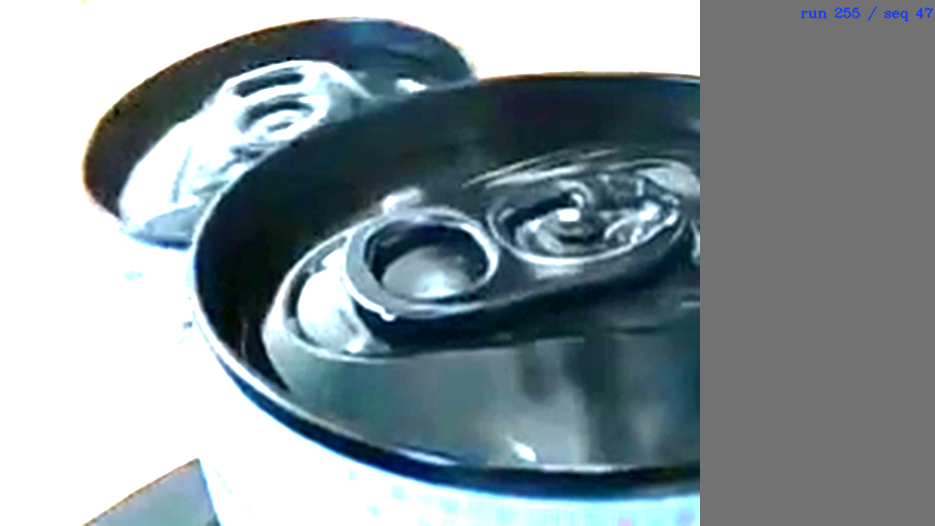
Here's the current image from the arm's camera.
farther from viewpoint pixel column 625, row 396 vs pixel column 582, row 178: pixel column 582, row 178
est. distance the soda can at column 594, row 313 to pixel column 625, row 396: 0.8 cm
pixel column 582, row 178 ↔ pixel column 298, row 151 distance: 2.6 cm
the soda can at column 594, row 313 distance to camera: 7.1 cm
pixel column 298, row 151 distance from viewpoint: 9.3 cm
